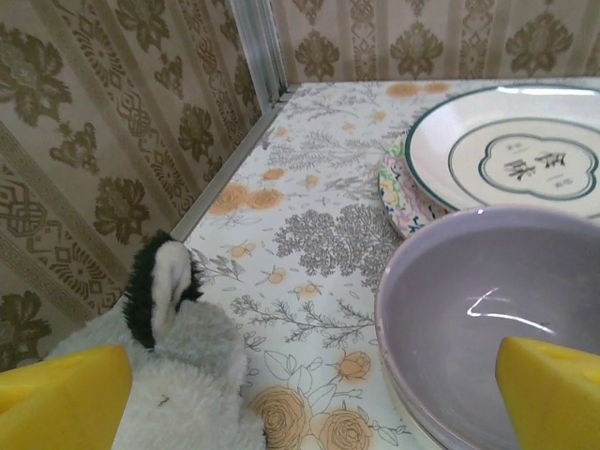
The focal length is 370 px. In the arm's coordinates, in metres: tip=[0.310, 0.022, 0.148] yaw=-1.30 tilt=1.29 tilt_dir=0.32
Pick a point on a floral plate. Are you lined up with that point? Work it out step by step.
Floral plate: pixel (396, 187)
Where the gripper would land if lowered vertically: below the image
Gap right in the image ≈ 0.059 m
Gap up in the image ≈ 0.200 m
Image right, in the arm's axes = (cos(yaw), sin(yaw)) = (cos(-1.30), sin(-1.30)) = (0.267, -0.964)
Image up, in the arm's axes = (-sin(yaw), cos(yaw)) = (0.964, 0.267)
Move = gap right × image right + gap up × image up = 0.059 × (0.267, -0.964) + 0.200 × (0.964, 0.267) = (0.209, -0.003) m
Goal = tip + move = (0.310, 0.022) + (0.209, -0.003) = (0.519, 0.019) m
Length of the move = √(0.209² + (-0.003)²) = 0.209 m
Lined up (within 0.02 m)? 0.209 ≥ 0.02, so no
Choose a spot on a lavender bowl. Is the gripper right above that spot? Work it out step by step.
Lavender bowl: pixel (487, 310)
Where the gripper would land if lowered vertically: below the image
Gap right in the image ≈ 0.081 m
Gap up in the image ≈ 0.063 m
Image right, in the arm's axes = (cos(yaw), sin(yaw)) = (cos(-1.30), sin(-1.30)) = (0.267, -0.964)
Image up, in the arm's axes = (-sin(yaw), cos(yaw)) = (0.964, 0.267)
Move = gap right × image right + gap up × image up = 0.081 × (0.267, -0.964) + 0.063 × (0.964, 0.267) = (0.082, -0.061) m
Goal = tip + move = (0.310, 0.022) + (0.082, -0.061) = (0.392, -0.039) m
Length of the move = √(0.082² + (-0.061)²) = 0.102 m
Lined up (within 0.02 m)? 0.102 ≥ 0.02, so no
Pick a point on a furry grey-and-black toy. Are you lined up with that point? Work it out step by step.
Furry grey-and-black toy: pixel (179, 376)
Where the gripper would land if lowered vertically: below the image
Gap right in the image ≈ -0.060 m
Gap up in the image ≈ 0.021 m
Image right, in the arm's axes = (cos(yaw), sin(yaw)) = (cos(-1.30), sin(-1.30)) = (0.267, -0.964)
Image up, in the arm's axes = (-sin(yaw), cos(yaw)) = (0.964, 0.267)
Move = gap right × image right + gap up × image up = -0.060 × (0.267, -0.964) + 0.021 × (0.964, 0.267) = (0.004, 0.063) m
Goal = tip + move = (0.310, 0.022) + (0.004, 0.063) = (0.314, 0.085) m
Length of the move = √(0.004² + 0.063²) = 0.063 m
Lined up (within 0.02 m)? 0.063 ≥ 0.02, so no
